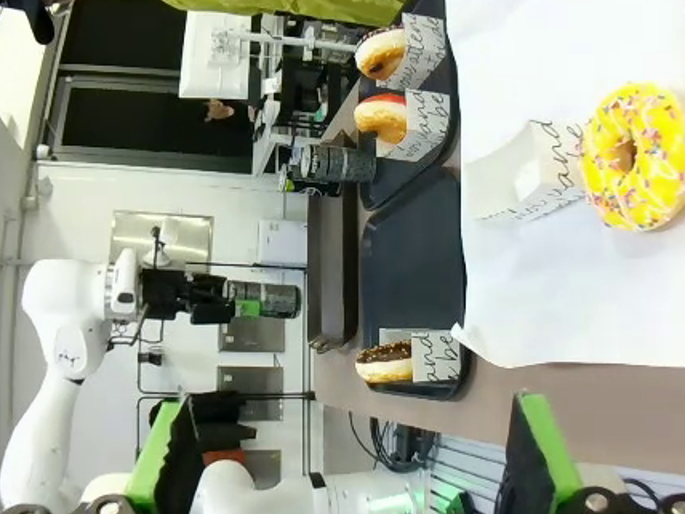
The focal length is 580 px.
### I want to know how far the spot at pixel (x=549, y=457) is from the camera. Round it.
The camera is 0.1 metres from the spot at pixel (x=549, y=457).

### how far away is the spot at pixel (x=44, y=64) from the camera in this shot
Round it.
About 3.7 metres from the camera.

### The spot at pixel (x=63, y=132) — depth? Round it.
Around 4.0 metres.

